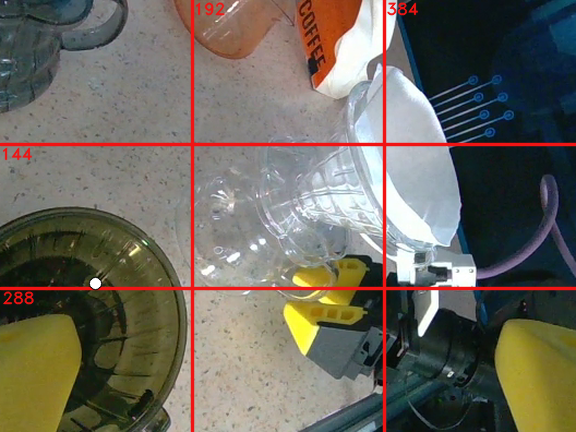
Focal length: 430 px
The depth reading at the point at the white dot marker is 224 mm.
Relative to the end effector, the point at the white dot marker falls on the left.
